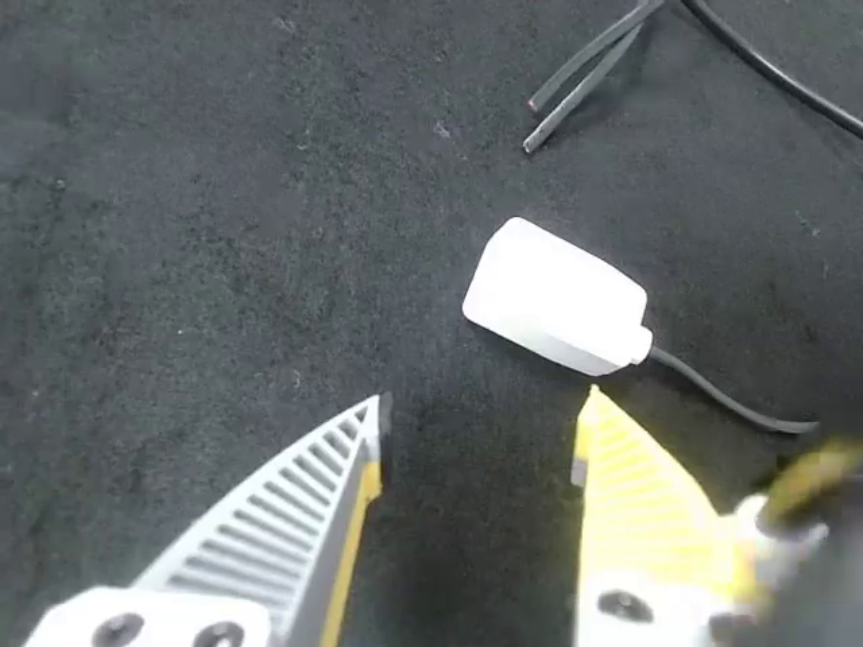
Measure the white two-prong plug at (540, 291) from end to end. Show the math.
True span ≈ 5.6 cm
Endpoints: (478, 260), (647, 345)
Span in pixels = √((647 − 478)² + (345 − 260)²) = 189 px
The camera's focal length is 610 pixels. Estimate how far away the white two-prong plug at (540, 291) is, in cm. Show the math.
Depth = focal length × true span / span in pixels = 610 × 5.6 / 189 = 18.1 cm
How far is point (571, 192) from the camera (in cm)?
21.5
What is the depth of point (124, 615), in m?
0.07
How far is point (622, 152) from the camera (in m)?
0.23
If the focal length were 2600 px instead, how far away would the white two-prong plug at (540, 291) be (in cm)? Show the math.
Depth = focal length × true span / span in pixels = 2600 × 5.6 / 189 = 77.0 cm
